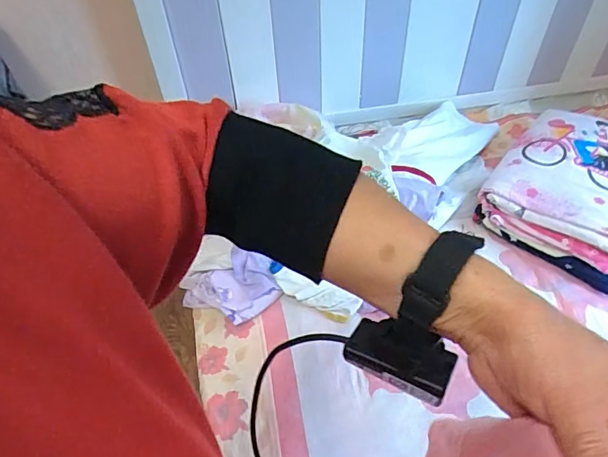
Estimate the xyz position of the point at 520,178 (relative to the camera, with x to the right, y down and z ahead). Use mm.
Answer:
(565, -130, 1187)

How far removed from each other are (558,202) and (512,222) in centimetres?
12.0

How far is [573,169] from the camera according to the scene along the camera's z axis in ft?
3.92

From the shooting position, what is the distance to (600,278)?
1053mm

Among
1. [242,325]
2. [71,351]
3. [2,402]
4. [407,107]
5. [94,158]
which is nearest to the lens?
[2,402]

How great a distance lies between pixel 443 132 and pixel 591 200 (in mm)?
441

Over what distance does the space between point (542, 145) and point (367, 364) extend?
1.19 metres

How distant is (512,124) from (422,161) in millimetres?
490

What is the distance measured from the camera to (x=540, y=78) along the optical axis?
1.58 metres

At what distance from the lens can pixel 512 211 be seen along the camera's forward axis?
1147mm

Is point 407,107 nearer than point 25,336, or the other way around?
point 25,336

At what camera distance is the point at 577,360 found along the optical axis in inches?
8.28

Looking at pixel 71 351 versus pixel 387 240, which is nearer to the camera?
pixel 71 351

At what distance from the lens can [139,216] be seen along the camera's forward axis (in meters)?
0.25

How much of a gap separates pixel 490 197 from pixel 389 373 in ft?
3.24

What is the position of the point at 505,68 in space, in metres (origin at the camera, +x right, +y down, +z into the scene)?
(0.670, -0.526, 1.531)

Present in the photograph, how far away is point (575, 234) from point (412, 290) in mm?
994

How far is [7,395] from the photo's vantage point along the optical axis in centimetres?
16.2

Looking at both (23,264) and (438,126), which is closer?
(23,264)

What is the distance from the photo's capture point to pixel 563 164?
3.950ft

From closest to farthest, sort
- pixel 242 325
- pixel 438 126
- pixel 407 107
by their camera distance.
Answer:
pixel 242 325 → pixel 438 126 → pixel 407 107

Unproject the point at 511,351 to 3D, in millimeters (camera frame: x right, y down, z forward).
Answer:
(103, 61, 222)

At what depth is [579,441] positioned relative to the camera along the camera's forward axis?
0.631ft
